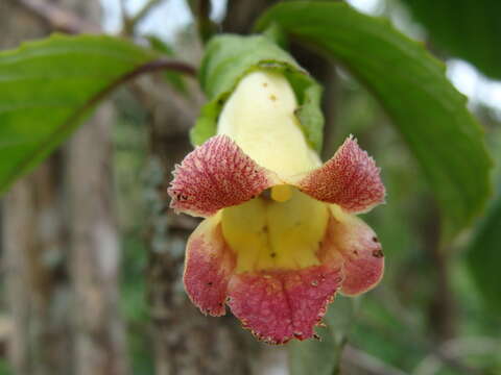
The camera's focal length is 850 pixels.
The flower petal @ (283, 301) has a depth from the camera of 118 millimetres.
